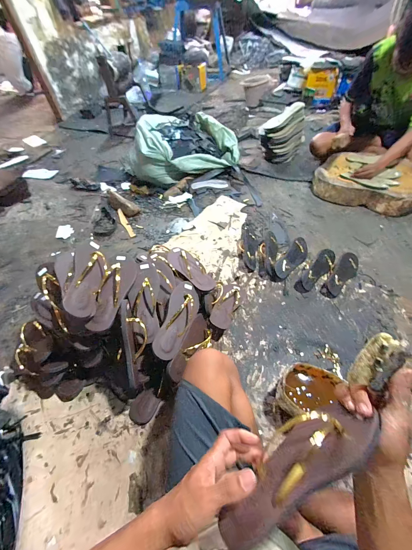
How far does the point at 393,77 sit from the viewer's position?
1.199 meters

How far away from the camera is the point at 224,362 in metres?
0.524

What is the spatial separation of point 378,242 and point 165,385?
1.083m

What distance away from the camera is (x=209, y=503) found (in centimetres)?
27.1

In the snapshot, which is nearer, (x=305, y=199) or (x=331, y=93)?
(x=305, y=199)

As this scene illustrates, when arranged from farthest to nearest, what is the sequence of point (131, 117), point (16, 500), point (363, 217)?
point (131, 117) → point (363, 217) → point (16, 500)

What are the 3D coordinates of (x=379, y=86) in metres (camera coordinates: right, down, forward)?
(0.942, -1.024, 1.273)

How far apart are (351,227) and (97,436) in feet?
4.212

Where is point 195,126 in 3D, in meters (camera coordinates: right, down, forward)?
(-0.066, -0.954, 1.509)

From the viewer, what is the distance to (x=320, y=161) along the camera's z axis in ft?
4.928

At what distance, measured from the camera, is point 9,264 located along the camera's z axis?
1111mm

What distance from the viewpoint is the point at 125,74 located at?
191.9 cm

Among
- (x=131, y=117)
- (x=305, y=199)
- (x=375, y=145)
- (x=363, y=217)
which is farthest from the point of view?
(x=131, y=117)

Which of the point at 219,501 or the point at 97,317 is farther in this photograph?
the point at 97,317

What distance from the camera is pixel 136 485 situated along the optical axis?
0.572m

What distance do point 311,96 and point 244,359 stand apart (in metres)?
2.494

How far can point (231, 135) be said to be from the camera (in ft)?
4.789

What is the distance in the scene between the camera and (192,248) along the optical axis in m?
1.081

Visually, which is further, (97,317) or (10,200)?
(10,200)

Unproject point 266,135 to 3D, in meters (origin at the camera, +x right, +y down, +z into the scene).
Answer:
(0.381, -0.873, 1.468)

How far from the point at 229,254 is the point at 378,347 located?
2.546 ft

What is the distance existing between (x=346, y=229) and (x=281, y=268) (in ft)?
1.502

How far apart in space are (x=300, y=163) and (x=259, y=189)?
40.4cm
